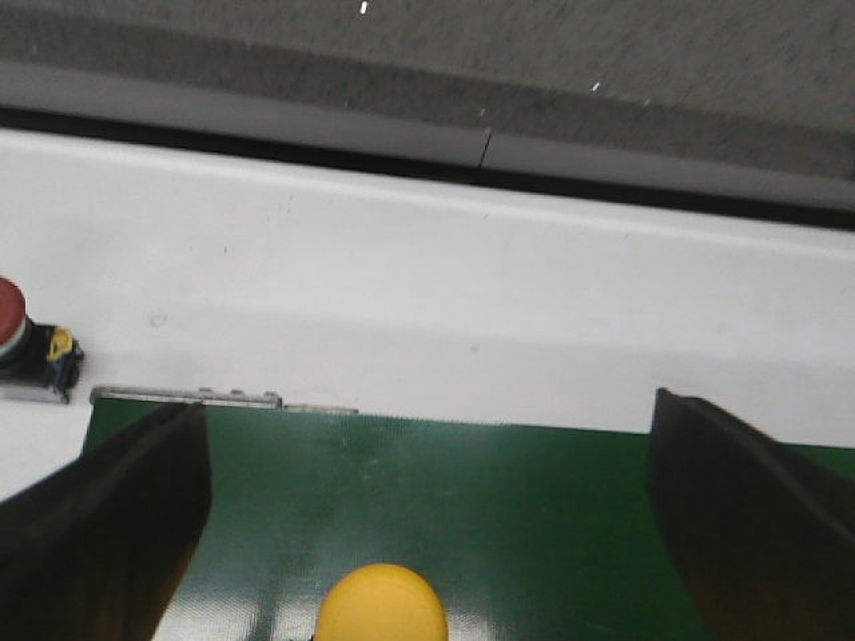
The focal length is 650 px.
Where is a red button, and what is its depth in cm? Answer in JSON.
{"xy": [14, 307], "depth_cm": 29.1}
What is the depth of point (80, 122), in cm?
41.7
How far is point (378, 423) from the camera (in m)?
0.288
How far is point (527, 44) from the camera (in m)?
0.375
